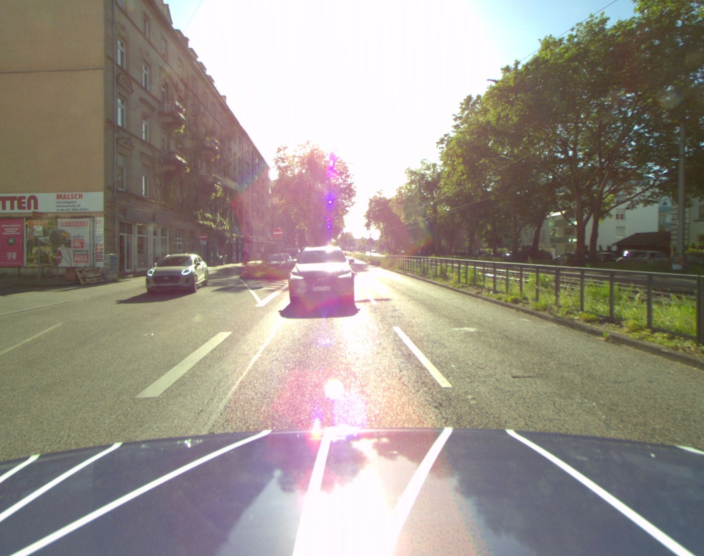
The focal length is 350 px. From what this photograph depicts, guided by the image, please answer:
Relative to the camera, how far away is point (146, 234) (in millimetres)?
22077

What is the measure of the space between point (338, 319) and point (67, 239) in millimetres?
17063

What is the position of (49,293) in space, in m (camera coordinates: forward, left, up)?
(13.49, 12.23, -0.61)

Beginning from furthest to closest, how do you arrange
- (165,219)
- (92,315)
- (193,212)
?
(193,212)
(165,219)
(92,315)

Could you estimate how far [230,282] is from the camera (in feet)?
61.7

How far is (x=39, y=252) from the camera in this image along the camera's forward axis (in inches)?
681

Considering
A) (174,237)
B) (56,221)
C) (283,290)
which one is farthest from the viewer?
(174,237)

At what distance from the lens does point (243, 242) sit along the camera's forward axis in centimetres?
4674

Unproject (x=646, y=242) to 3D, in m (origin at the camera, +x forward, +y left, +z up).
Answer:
(47.93, -37.77, 4.82)

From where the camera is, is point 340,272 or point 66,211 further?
point 66,211

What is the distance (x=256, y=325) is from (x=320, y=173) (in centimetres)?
4864

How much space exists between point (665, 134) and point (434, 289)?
102 ft

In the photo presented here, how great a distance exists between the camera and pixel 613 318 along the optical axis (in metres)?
6.32

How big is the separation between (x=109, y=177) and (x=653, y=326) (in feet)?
71.5

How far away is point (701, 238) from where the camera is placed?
4203 centimetres

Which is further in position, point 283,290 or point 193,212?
point 193,212

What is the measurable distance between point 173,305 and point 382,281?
9799 millimetres

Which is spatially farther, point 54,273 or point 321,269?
point 54,273

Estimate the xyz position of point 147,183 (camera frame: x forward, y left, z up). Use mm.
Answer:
(21661, 13336, 6132)

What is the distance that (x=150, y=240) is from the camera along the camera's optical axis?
22218 mm

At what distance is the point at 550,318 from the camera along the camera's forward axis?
7348mm

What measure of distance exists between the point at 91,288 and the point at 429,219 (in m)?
65.8

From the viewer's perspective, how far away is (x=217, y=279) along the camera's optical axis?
20.7 meters
